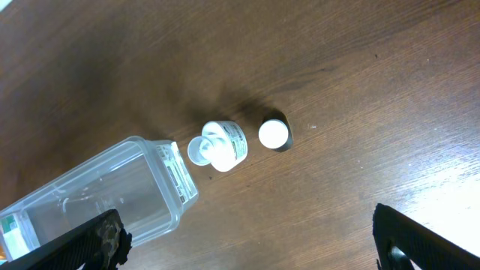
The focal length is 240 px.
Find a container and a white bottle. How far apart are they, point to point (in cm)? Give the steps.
Container: pixel (133, 179), depth ≈ 42.9 cm
White bottle: pixel (217, 148), depth ≈ 27.3 cm
Offset in the image plane ≈ 17.4 cm
Depth offset = 42.9 - 27.3 = 15.6 cm
Distance = √(offset in the image plane² + depth offset²) = √(17.4² + 15.6²) = 23.4 cm
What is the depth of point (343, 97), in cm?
33.5
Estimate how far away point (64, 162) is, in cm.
47.0
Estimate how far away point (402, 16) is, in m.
0.31
